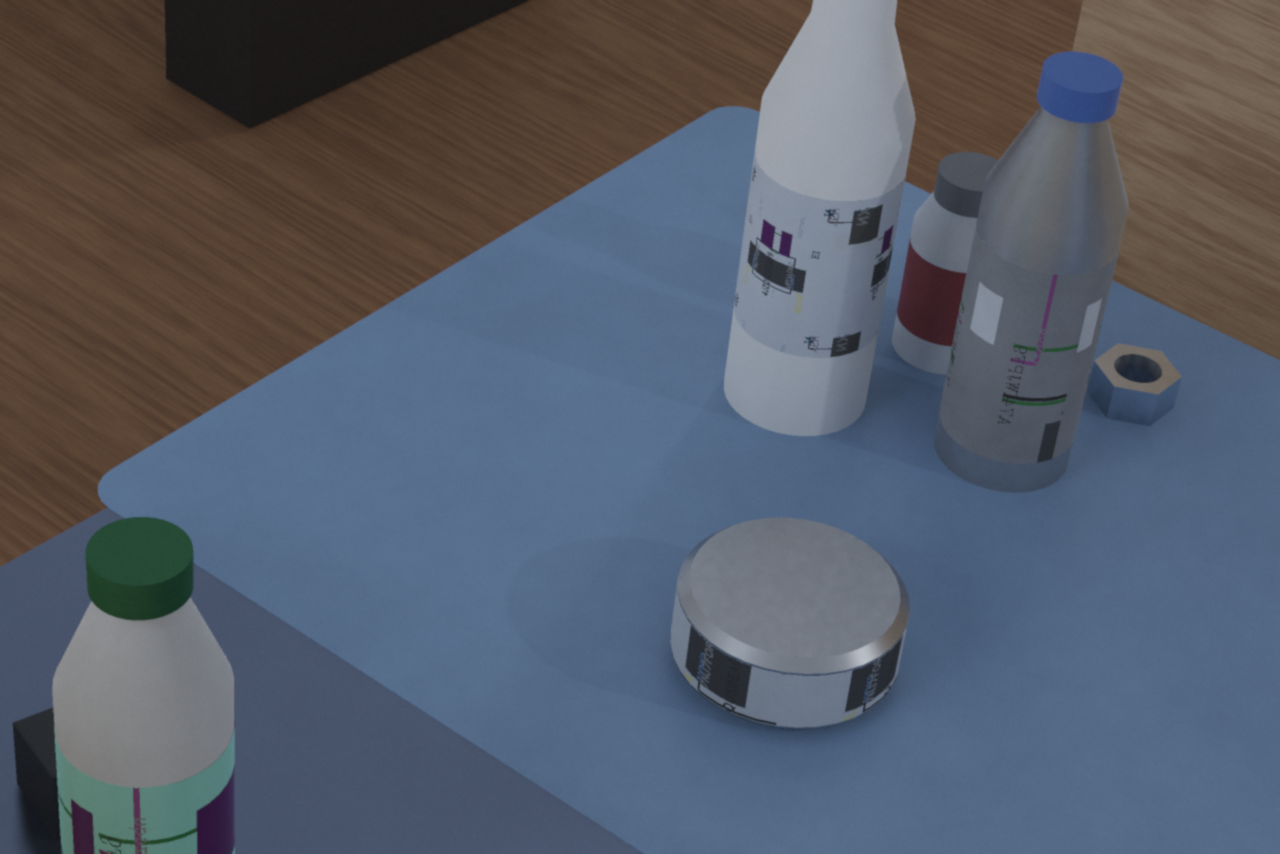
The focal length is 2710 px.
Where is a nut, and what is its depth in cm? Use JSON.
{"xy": [1134, 384], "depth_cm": 113.2}
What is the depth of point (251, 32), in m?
2.442
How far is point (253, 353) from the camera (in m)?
2.236
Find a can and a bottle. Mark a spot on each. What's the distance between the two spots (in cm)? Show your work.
Can: at (789, 623), depth ≈ 96.6 cm
Bottle: at (1037, 286), depth ≈ 103.3 cm
Gap in the image plane ≈ 15.8 cm
Depth gap = 103.3 - 96.6 = 6.7 cm
Straight-line distance = √(gap in the image plane² + depth gap²) = √(15.8² + 6.7²) = 17.2 cm
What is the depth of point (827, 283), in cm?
106.5
